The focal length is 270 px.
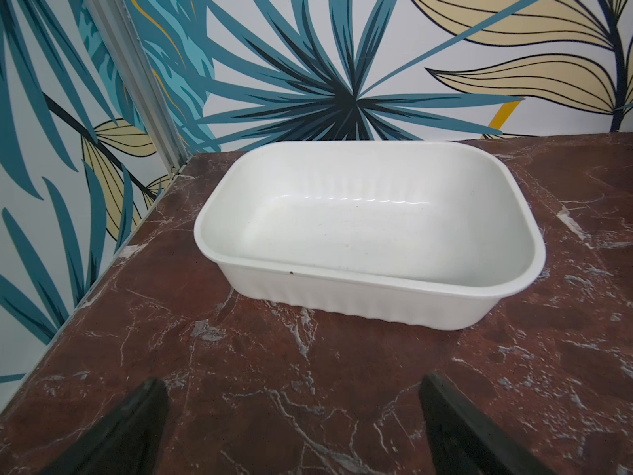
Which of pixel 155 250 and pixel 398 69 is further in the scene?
pixel 398 69

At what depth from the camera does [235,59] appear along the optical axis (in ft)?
1.206

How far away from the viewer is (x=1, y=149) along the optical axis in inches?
8.83

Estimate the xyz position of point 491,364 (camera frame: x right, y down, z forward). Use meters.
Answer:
(0.118, 0.081, 0.194)

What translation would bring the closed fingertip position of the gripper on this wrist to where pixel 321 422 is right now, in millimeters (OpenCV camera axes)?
(12, 62, 79)

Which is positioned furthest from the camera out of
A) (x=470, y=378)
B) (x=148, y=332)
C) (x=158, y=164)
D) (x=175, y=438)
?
(x=158, y=164)

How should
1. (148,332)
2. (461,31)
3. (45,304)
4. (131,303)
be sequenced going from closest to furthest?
(148,332) < (131,303) < (45,304) < (461,31)

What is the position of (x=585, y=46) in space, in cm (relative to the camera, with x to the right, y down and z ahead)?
(31.7, -21.3, 34.8)

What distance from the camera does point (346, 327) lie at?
0.709ft

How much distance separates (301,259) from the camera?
0.875 feet

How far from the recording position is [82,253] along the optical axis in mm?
307

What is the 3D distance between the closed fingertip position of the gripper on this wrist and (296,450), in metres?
0.100

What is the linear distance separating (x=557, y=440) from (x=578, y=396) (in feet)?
0.109

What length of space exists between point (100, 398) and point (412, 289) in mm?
236

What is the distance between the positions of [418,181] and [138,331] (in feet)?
0.991

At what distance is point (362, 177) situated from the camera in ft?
0.978

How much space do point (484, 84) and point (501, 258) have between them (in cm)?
27.8

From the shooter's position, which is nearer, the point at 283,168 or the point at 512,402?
the point at 512,402

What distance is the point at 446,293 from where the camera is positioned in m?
0.166

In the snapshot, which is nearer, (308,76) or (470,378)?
(470,378)

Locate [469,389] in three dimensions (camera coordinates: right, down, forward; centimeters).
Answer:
(9.8, 9.3, 18.4)

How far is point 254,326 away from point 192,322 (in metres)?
0.057

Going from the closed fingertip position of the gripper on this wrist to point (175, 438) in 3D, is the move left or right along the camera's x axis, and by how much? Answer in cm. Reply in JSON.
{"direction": "left", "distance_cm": 8.4}

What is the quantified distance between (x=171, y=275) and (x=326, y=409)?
190 millimetres

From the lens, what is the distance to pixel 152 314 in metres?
0.233

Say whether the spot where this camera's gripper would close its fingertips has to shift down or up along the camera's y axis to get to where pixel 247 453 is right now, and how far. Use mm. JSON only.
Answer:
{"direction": "down", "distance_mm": 76}

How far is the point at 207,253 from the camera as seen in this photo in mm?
188
